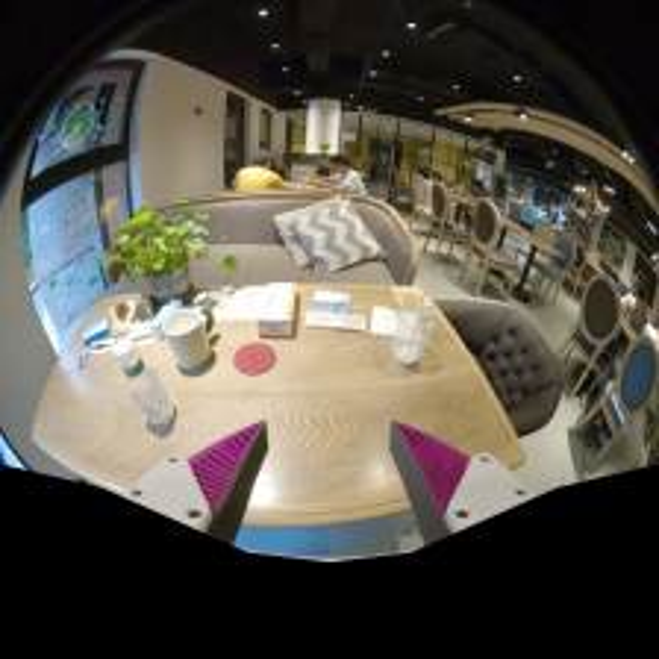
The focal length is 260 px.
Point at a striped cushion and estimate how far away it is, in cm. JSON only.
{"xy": [330, 233], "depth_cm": 129.0}
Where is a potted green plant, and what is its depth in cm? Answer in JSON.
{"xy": [157, 248], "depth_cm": 50.7}
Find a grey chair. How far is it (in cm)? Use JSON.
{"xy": [519, 357], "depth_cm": 73.9}
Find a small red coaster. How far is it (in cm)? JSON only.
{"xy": [257, 360], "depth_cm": 50.4}
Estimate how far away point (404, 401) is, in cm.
44.6
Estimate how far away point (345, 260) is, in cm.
130.1
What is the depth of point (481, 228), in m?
2.026
